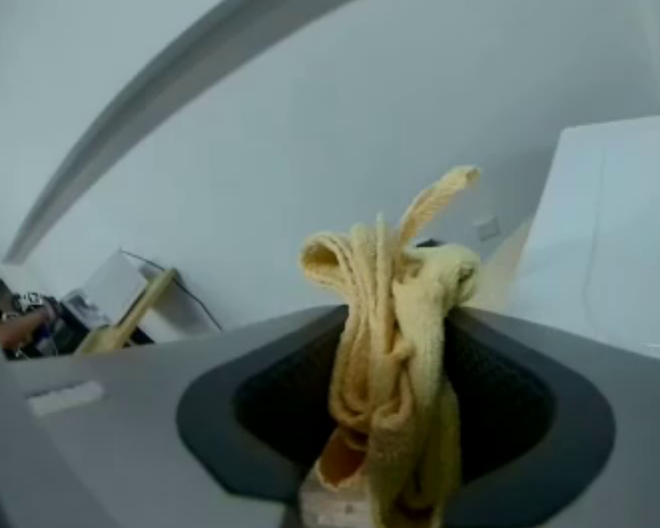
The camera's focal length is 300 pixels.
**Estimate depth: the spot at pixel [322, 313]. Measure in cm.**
11.2 centimeters.

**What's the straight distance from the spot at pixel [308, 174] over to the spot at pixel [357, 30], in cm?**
55.8 centimeters.

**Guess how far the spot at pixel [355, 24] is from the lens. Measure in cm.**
72.7 centimeters.

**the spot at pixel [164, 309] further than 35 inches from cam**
Yes.

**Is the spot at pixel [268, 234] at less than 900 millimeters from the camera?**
No.

